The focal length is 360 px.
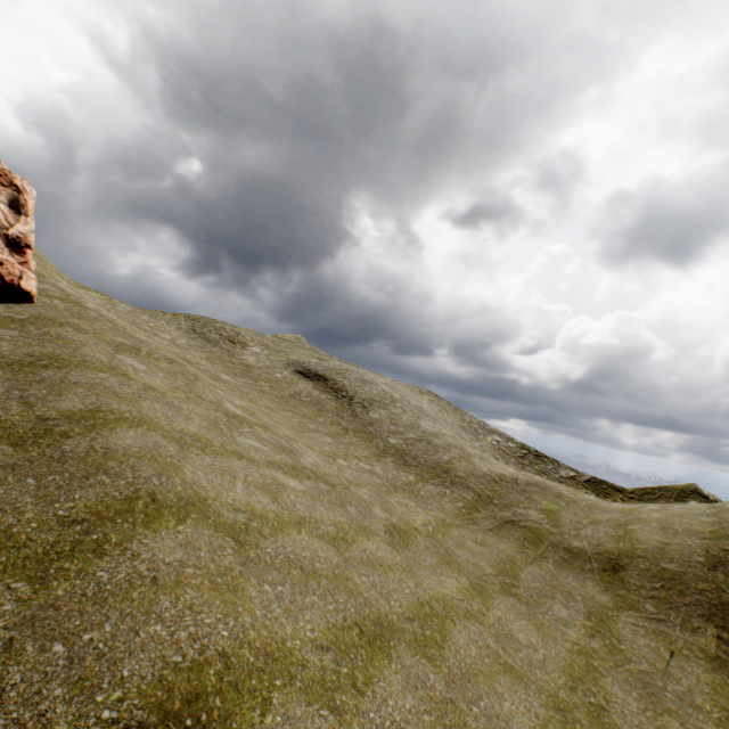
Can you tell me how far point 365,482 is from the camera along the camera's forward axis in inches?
661

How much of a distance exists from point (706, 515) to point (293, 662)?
21.5 metres

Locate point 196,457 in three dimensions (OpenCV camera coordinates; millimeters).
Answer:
(-4195, 2318, 9102)

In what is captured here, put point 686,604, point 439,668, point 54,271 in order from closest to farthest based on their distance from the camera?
point 439,668
point 686,604
point 54,271

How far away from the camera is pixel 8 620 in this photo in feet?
14.2

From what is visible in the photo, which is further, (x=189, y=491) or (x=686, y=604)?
(x=686, y=604)

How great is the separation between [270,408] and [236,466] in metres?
12.4

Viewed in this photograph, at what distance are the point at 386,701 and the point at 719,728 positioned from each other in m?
9.42

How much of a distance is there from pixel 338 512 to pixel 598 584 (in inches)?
410

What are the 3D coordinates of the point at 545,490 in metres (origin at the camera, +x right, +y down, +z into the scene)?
(10.18, 7.10, 20.55)

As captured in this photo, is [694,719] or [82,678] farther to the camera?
[694,719]

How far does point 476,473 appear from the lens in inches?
850

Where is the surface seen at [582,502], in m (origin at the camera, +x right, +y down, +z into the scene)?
(11.91, 7.56, 19.91)

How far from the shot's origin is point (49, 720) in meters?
3.71

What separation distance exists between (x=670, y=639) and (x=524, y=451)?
32691 millimetres

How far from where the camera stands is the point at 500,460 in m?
38.2

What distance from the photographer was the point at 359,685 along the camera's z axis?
19.4 ft

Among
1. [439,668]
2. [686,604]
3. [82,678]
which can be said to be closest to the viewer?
[82,678]

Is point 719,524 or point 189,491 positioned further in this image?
point 719,524

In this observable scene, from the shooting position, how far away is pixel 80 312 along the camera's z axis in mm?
14141

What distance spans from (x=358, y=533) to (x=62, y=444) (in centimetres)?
779

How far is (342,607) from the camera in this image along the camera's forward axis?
729 cm

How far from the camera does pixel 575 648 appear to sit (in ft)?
33.9
